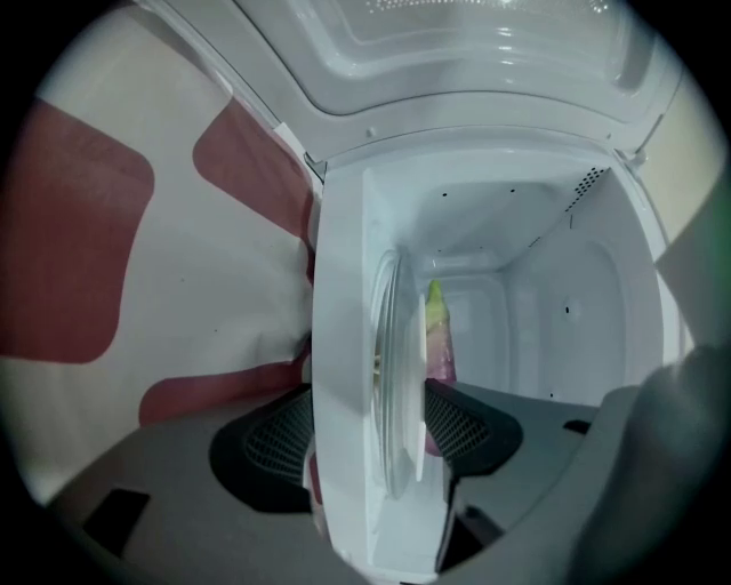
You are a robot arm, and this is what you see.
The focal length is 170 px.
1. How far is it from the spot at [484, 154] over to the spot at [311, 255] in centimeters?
12.2 cm
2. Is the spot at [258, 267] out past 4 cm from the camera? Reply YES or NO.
YES
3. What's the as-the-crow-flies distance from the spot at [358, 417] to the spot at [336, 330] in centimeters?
4.1 cm
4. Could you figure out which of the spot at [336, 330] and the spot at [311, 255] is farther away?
the spot at [311, 255]
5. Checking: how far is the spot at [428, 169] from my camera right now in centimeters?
8.7 cm
